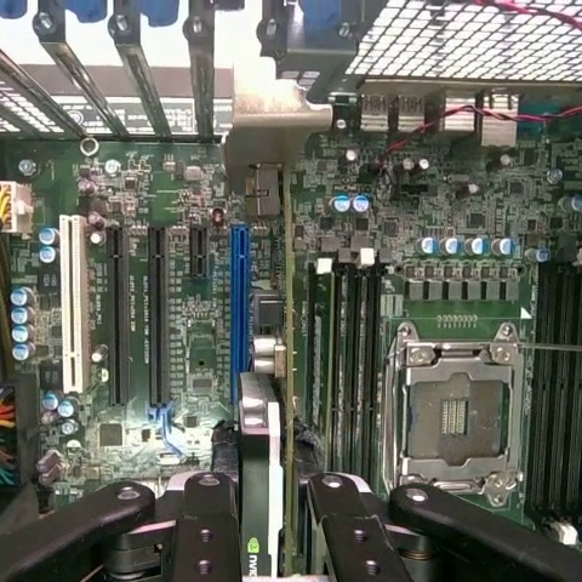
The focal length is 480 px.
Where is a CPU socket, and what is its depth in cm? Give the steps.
Pixel: (452, 403)
Edge pixels: (383, 414), (521, 414)
Size in the image = 521 - 383 = 138 px
Real size ≈ 7.7 cm
Distance = focal length · real size / size in the image = 480 · 7.7 / 138 = 26.8 cm
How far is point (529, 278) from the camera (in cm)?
25.3
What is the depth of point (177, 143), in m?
0.238
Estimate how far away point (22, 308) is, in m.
0.233
